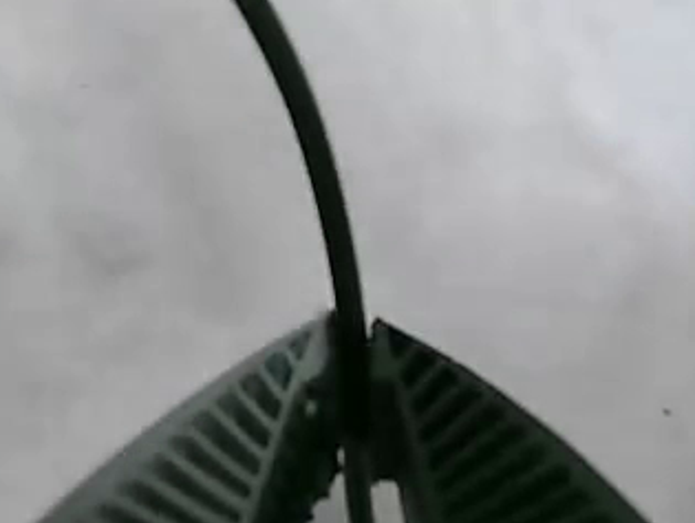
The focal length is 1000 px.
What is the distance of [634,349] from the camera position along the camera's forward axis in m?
0.15

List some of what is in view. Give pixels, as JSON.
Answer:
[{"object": "black cable", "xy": [279, 60]}]

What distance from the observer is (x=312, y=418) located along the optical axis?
111mm

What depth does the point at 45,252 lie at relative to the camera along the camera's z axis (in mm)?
146

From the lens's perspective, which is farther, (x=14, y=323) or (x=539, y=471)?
(x=14, y=323)

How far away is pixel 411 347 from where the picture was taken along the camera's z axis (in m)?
0.12

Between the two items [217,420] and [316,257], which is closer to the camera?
[217,420]

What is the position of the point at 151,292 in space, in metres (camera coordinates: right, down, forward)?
(-0.028, 0.004, 0.148)

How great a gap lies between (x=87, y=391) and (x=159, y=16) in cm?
5.8

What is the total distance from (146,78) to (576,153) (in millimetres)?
60

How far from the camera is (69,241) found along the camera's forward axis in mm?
145

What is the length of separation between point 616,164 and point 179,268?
0.209 ft

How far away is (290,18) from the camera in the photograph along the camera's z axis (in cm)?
13.0

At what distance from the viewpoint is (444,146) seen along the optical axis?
13.7 centimetres

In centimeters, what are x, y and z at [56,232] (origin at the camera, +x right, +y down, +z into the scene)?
(-4.1, -0.4, 14.5)

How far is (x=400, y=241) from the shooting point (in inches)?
5.63

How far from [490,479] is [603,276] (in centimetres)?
5.2
